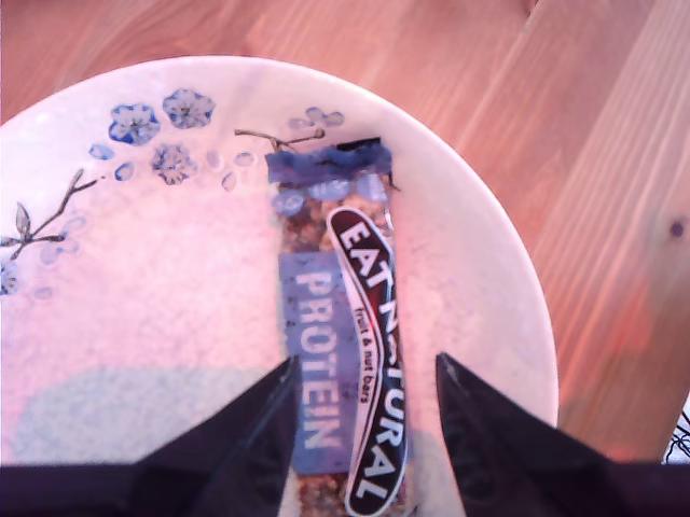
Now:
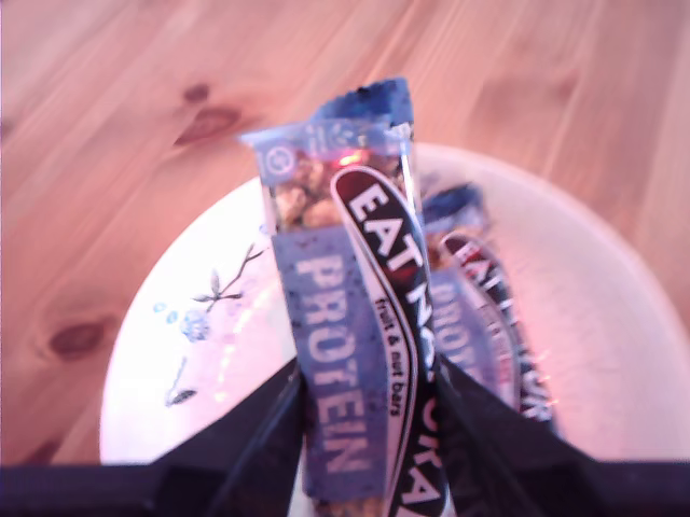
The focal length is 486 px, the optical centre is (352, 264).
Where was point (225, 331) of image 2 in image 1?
[39, 283]
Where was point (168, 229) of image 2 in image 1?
out of view
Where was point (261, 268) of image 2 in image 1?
[93, 203]
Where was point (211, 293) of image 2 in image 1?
[18, 235]
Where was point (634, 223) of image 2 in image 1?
[552, 198]
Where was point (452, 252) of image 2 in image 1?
[337, 231]
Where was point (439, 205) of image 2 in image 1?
[334, 159]
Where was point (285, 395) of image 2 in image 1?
on the gripper
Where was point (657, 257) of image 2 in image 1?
[563, 243]
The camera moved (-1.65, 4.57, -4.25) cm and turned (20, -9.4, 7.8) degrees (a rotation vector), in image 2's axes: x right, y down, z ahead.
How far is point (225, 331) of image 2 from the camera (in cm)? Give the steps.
In image 1: (39, 283)
Lens distortion: small
Without the rotation = (39, 283) rotated by (-20, 9.4, -7.8) degrees = (137, 491)
Disparity in y = 491 - 331 = 160 px
Pixels from centre = 491 - 264 = 227 px
Depth = (focal length * move down - pixels from centre * move ahead) / disparity = (486 * 4.57 - 227 * (-4.25)) / 160 = (2221.02 - (-964.75)) / 160 = 3185.77 / 160 = 19.9 cm
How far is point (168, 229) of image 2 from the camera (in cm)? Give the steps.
In image 1: out of view, so can't triangulate
Estimated depth: about 24.0 cm
